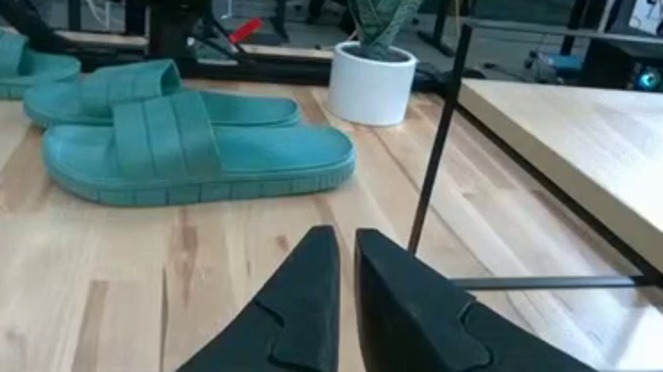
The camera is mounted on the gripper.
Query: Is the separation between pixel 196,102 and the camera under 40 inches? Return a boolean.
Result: True
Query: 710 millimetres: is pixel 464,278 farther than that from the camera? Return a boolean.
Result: False
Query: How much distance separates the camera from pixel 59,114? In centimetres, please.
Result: 51.1 centimetres
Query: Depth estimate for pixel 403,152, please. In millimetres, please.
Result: 611 millimetres
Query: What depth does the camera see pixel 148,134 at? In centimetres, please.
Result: 43.6 centimetres
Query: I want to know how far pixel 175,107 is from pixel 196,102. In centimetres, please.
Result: 1.8 centimetres
